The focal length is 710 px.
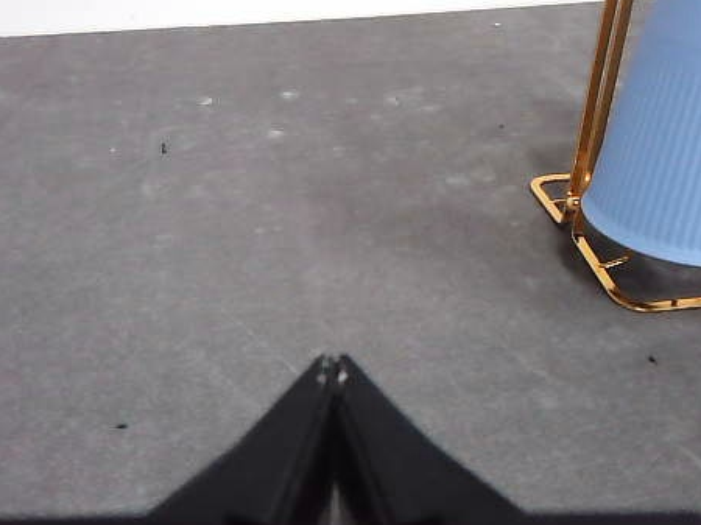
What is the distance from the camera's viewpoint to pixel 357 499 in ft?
0.32

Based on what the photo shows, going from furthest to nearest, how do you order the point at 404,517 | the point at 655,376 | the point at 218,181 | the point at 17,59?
the point at 17,59, the point at 218,181, the point at 655,376, the point at 404,517

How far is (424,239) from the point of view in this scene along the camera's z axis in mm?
380

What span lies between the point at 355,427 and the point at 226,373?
0.20m

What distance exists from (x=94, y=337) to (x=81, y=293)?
1.38 inches

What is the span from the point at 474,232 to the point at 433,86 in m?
0.21

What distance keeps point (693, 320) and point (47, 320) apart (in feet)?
0.96

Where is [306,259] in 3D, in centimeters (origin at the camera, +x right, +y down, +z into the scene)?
(-2.3, -0.2, 36.5)

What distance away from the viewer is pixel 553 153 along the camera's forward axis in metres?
0.46

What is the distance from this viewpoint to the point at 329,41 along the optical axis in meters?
0.65

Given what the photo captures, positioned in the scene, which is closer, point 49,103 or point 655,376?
point 655,376

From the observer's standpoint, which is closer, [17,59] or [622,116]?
[622,116]

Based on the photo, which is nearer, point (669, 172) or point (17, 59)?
point (669, 172)

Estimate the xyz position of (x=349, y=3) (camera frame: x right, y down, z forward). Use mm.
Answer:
(-1, -263, 711)

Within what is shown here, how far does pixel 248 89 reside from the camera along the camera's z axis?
1.825 ft

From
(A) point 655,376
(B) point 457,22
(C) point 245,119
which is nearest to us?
(A) point 655,376

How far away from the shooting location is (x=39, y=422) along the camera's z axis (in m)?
0.28

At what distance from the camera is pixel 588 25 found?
0.67 m

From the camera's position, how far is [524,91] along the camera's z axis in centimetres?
54.9

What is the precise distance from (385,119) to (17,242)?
10.20 inches

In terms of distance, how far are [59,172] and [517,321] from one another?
11.69 inches

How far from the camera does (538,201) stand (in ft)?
1.35

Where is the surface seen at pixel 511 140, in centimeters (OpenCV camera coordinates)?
(10.8, -8.2, 47.6)
